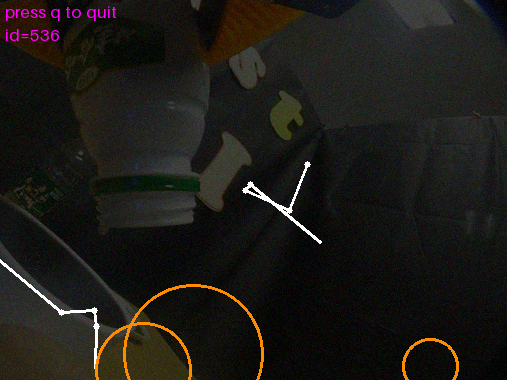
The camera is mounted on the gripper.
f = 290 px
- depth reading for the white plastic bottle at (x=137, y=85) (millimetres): 76
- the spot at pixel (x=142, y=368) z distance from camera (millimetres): 299
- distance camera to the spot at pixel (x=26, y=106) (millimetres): 512
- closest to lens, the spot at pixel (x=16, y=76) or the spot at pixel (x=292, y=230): spot at pixel (x=16, y=76)
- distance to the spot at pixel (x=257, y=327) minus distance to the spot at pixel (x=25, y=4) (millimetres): 754
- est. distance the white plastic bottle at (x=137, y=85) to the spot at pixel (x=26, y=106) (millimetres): 700
